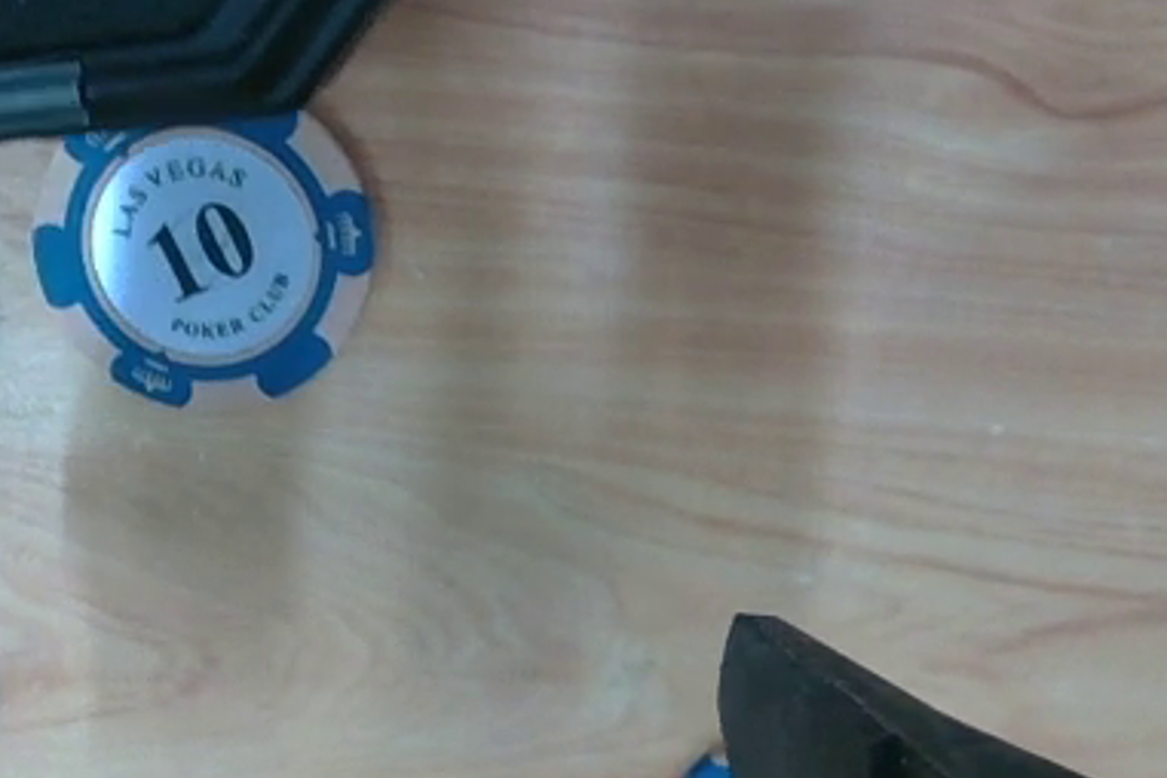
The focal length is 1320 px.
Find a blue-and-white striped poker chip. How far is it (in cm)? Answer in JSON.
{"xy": [200, 219], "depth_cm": 15.3}
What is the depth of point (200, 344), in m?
0.159
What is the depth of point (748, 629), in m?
0.138
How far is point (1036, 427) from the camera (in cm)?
16.1
